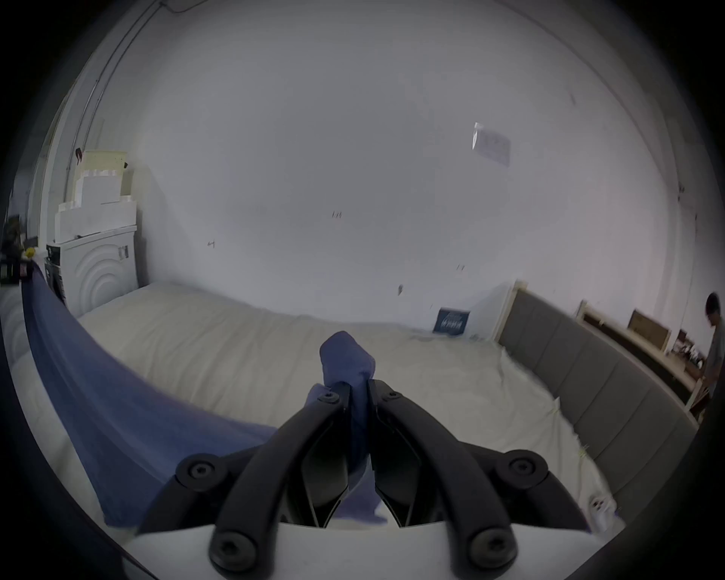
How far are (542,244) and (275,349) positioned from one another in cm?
139.8

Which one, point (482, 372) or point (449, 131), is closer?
point (482, 372)

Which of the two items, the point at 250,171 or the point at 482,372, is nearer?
the point at 482,372

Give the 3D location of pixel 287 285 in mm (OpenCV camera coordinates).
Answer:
(-356, -23, 974)

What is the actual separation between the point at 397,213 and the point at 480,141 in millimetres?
570

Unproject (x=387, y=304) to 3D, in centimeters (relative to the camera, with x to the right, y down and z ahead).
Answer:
(11.6, 6.4, 100.5)

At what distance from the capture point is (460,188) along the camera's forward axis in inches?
33.26

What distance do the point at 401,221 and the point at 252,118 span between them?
35.28 inches

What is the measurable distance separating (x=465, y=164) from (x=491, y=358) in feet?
2.88

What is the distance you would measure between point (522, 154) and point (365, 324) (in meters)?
1.22

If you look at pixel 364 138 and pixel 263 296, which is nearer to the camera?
pixel 364 138

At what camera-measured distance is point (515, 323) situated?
2.761 feet

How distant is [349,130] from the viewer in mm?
771

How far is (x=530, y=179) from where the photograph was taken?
31.77 inches

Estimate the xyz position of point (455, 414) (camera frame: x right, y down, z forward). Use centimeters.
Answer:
(25.9, 34.6, 49.8)

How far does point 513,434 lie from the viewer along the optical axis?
0.41 metres

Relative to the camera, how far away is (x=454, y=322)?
1.04 meters

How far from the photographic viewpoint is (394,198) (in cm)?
86.6

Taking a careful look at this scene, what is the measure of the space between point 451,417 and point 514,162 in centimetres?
116.8

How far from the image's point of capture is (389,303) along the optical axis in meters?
1.00

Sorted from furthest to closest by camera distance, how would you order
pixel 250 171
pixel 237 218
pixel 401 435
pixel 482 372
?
1. pixel 237 218
2. pixel 250 171
3. pixel 482 372
4. pixel 401 435

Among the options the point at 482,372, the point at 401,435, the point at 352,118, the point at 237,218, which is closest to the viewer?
the point at 401,435

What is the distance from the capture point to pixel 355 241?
0.92 m
